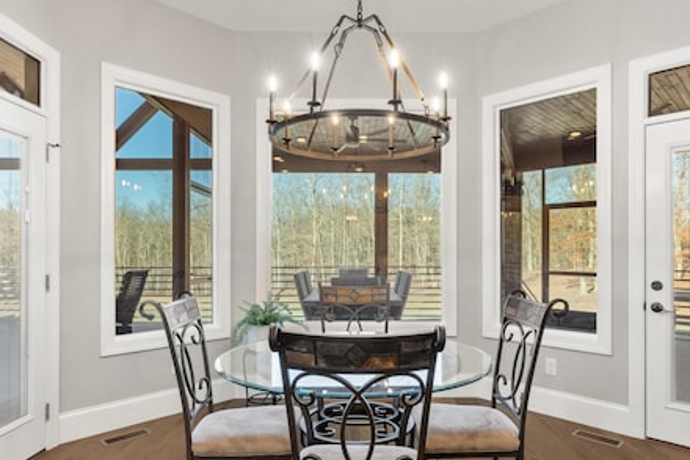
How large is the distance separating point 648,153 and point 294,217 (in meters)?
2.74

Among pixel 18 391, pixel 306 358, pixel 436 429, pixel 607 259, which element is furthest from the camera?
pixel 607 259

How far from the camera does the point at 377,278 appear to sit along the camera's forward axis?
14.5ft

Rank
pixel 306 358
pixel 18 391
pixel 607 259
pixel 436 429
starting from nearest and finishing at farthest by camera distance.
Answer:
pixel 306 358, pixel 436 429, pixel 18 391, pixel 607 259

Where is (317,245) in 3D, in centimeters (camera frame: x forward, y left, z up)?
(449, 24, -15)

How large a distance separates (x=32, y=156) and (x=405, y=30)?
2.91m

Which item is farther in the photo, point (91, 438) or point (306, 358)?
point (91, 438)

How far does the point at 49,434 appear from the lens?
10.4ft

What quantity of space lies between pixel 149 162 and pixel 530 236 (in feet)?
9.96

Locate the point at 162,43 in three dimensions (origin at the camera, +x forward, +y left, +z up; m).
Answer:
(3.93, 1.36, 1.39)

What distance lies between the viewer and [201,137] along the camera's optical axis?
4.19m

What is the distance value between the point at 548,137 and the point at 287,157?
84.0 inches

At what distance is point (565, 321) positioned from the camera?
379cm

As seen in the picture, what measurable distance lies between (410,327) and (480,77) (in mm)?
2155

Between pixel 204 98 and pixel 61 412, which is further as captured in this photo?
pixel 204 98

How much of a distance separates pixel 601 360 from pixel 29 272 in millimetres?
3796

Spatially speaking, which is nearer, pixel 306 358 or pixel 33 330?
pixel 306 358

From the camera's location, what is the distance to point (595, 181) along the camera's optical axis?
12.1ft

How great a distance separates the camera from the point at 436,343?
152 cm

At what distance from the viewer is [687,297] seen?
10.3 feet

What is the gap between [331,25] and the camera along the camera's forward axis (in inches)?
168

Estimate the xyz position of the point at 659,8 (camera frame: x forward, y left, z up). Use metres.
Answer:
(3.35, -2.06, 1.44)

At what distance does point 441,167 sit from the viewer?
4361 mm
